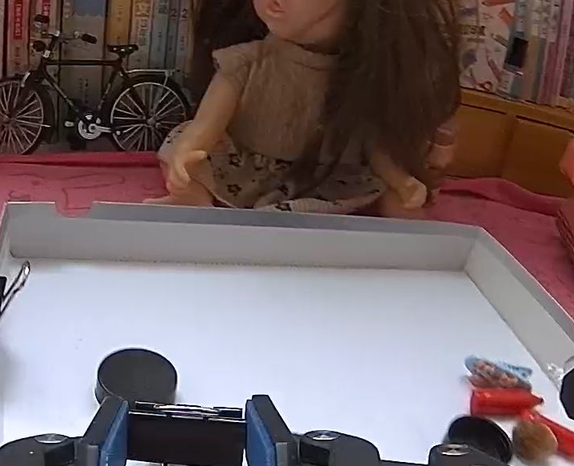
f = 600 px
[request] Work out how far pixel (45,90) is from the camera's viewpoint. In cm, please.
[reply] 41.8 centimeters
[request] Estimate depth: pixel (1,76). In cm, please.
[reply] 41.8 centimeters
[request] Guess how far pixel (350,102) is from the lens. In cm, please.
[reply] 38.4 centimeters
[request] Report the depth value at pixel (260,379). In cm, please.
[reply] 26.7 centimeters
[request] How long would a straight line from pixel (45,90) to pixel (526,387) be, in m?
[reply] 0.383 meters
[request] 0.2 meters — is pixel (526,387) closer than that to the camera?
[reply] Nope
